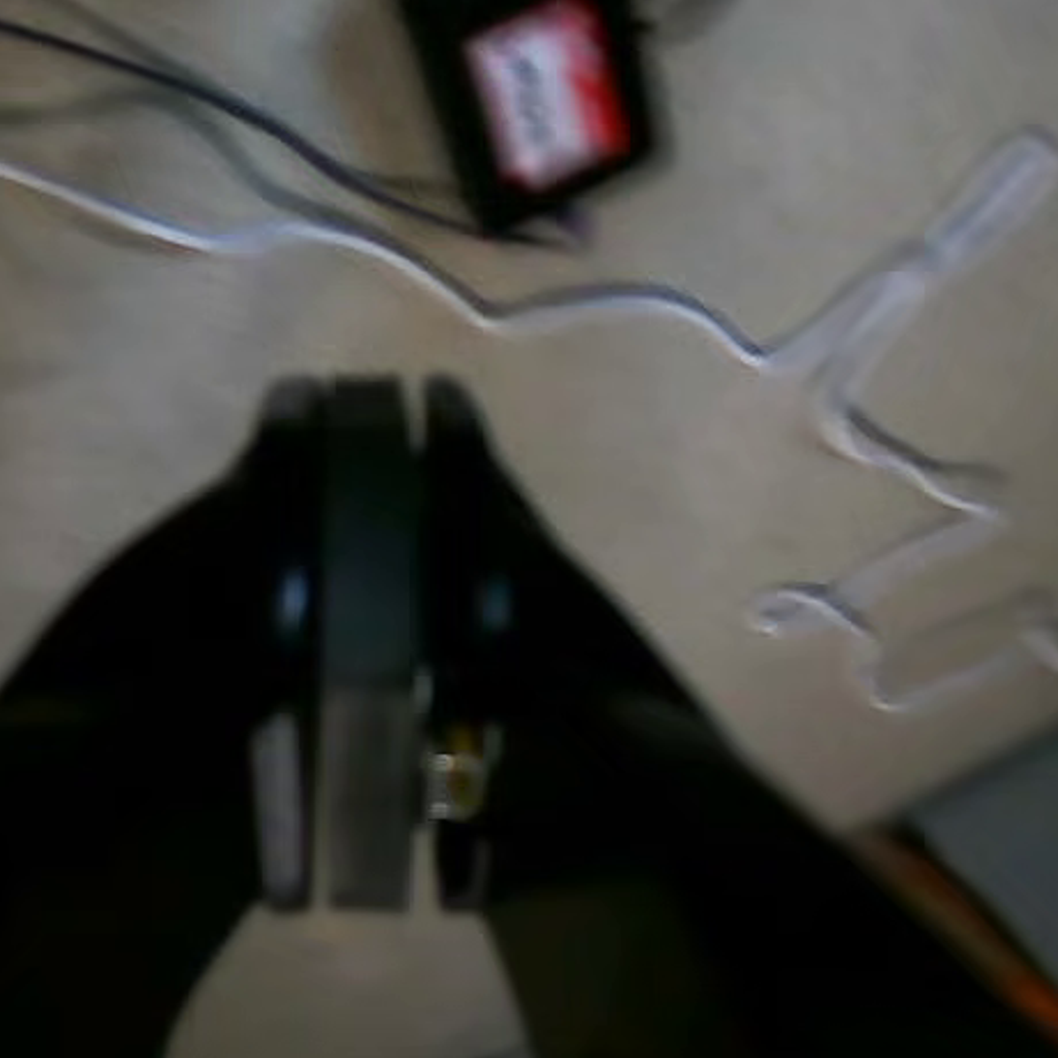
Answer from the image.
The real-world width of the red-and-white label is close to 63 mm.
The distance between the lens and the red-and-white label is 576 mm.
